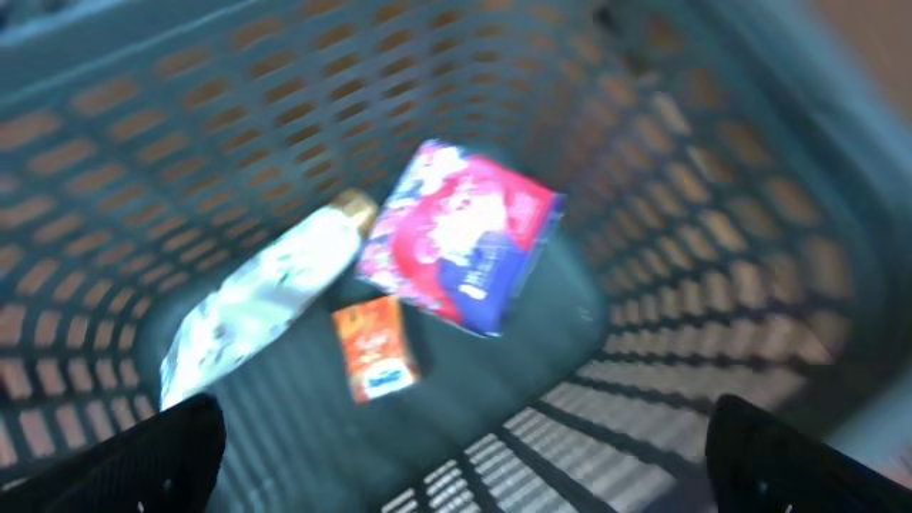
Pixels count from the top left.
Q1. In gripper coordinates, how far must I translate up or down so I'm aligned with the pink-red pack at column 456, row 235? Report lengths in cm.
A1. down: 6.8 cm

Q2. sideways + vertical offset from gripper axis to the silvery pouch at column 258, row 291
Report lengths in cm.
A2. left: 14.8 cm, down: 10.2 cm

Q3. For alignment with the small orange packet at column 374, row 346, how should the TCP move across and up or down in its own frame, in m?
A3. left: 0.064 m, down: 0.148 m

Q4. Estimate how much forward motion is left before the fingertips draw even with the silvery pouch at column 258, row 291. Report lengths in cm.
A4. about 22.7 cm

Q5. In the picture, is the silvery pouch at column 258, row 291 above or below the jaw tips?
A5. above

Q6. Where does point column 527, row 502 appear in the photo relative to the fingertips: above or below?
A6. below

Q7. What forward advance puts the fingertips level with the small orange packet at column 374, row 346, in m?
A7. about 0.221 m

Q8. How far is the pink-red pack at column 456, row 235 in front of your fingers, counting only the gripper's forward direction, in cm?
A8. about 25.4 cm

